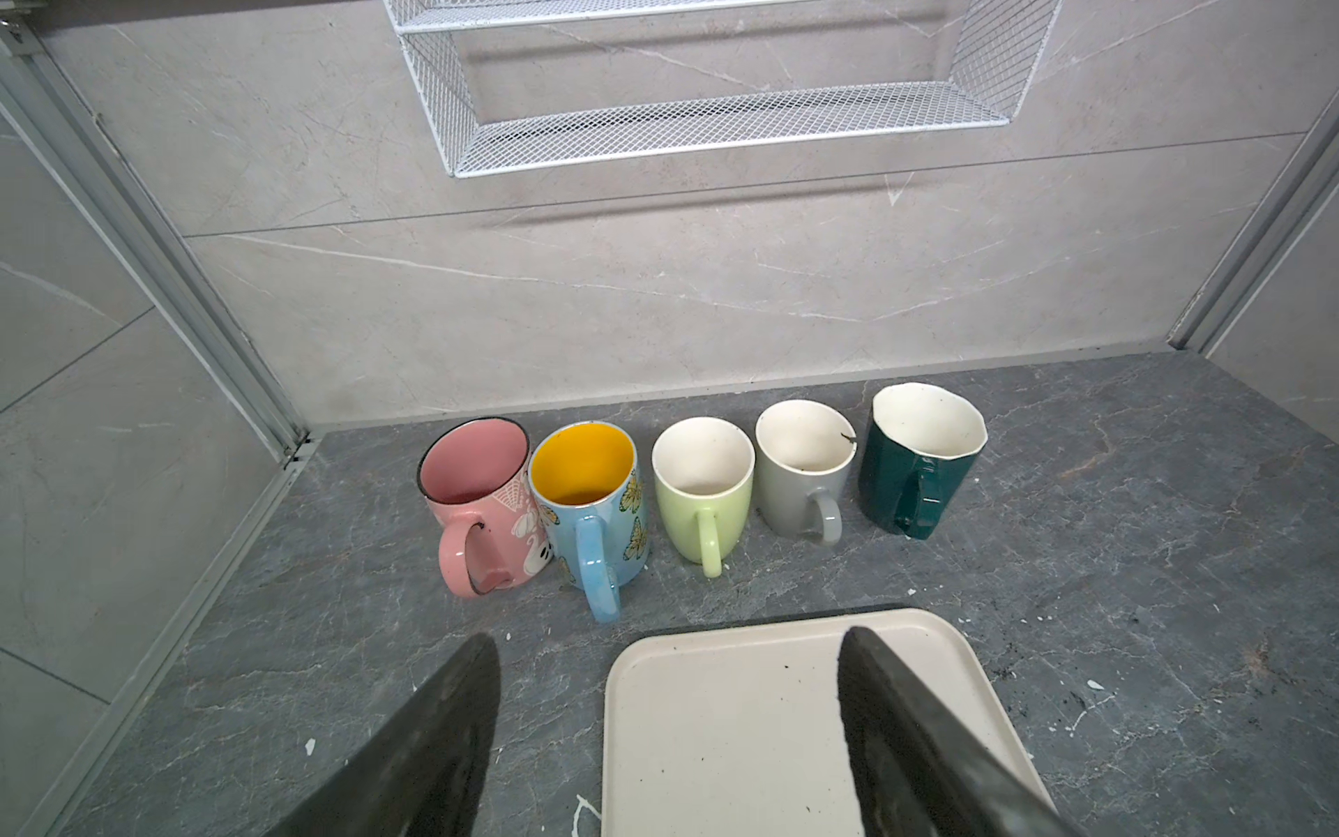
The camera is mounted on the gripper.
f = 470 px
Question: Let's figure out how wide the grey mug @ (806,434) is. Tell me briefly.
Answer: 6.8 centimetres, roughly.

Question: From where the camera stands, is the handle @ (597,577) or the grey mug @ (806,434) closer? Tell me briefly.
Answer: The handle, it seems.

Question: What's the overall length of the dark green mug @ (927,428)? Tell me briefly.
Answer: I'd guess 12.3 centimetres.

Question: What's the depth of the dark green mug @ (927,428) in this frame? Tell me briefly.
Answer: The dark green mug @ (927,428) sits about 41.0 centimetres away.

